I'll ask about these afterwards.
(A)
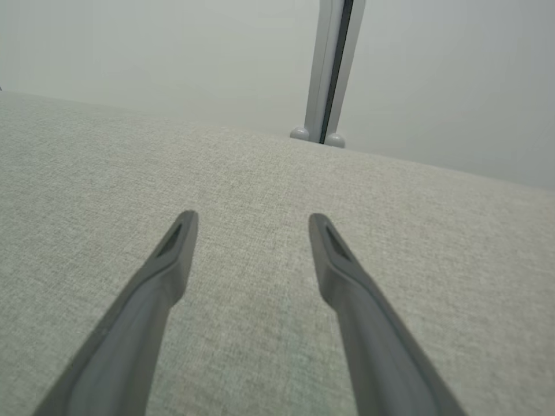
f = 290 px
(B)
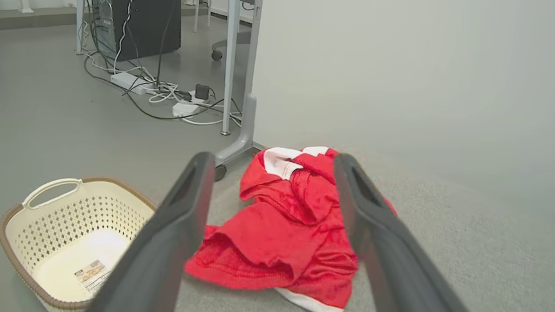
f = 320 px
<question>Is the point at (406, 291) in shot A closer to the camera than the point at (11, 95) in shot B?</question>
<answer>yes</answer>
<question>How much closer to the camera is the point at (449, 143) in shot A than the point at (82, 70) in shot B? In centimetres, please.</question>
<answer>121.5 centimetres</answer>
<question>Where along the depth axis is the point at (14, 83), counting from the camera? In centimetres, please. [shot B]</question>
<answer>150.4 centimetres</answer>
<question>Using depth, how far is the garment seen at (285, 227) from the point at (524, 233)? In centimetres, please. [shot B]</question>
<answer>31.8 centimetres</answer>
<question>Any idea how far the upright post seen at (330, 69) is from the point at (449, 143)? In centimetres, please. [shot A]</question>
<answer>24.3 centimetres</answer>
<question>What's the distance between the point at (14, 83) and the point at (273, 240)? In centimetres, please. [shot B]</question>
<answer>180.9 centimetres</answer>
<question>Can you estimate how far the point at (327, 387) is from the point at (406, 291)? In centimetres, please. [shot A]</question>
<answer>6.5 centimetres</answer>
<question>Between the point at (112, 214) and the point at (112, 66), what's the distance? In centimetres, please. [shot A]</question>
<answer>61.7 centimetres</answer>
